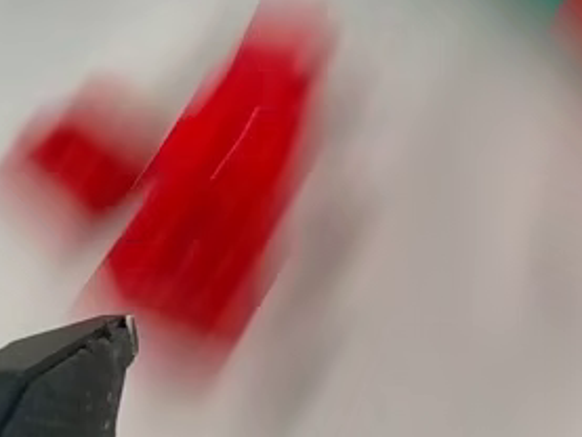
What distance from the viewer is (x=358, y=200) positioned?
0.727 ft

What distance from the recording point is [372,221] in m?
0.219

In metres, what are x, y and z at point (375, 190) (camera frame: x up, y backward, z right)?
(0.007, -0.223, 0.023)

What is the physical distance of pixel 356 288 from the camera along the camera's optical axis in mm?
212

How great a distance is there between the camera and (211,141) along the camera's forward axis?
22.2cm

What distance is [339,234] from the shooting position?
0.712 feet

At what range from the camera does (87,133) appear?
0.233 m

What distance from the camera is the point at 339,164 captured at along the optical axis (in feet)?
0.744

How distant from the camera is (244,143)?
0.725 ft

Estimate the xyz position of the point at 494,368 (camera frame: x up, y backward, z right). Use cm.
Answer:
(-3.7, -19.9, 5.0)

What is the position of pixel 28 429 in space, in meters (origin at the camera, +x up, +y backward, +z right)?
(-0.019, -0.075, -0.023)

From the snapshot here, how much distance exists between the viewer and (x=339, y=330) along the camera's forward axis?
207 mm
